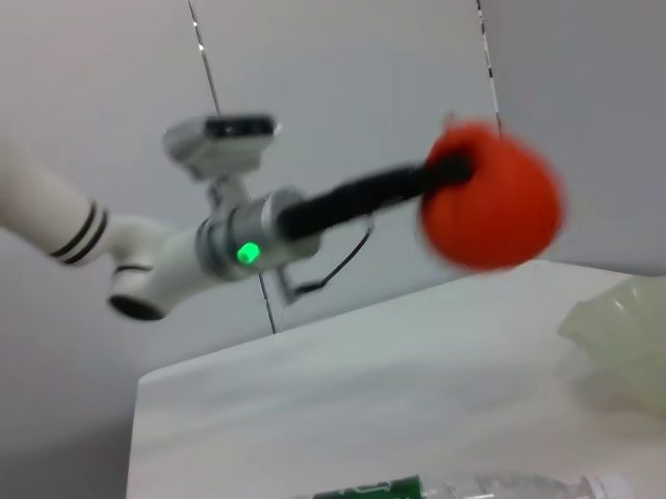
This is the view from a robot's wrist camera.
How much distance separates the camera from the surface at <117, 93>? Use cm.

78.0cm

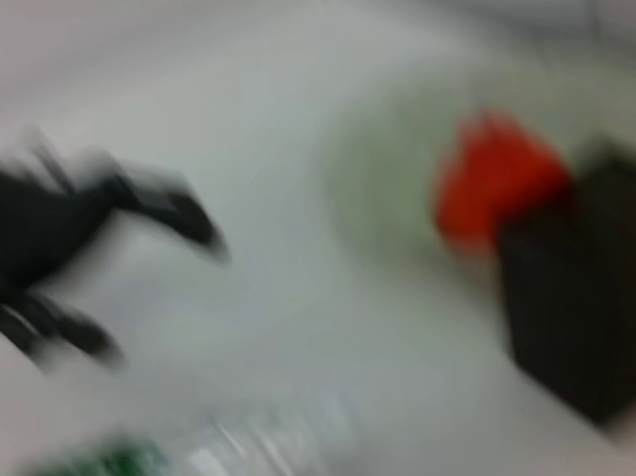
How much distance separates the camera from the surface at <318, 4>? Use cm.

98.5cm

